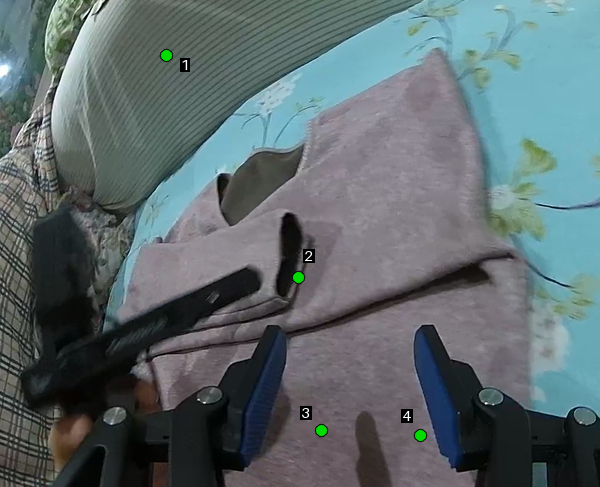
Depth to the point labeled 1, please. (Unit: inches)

Roughly 17.2 in from the viewpoint.

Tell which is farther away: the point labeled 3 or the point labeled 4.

The point labeled 3 is deeper.

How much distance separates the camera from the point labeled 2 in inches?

Close to 10.1 in.

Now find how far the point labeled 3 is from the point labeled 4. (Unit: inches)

Looks like 2.6 in.

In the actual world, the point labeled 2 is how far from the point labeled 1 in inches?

roughly 17.1 in

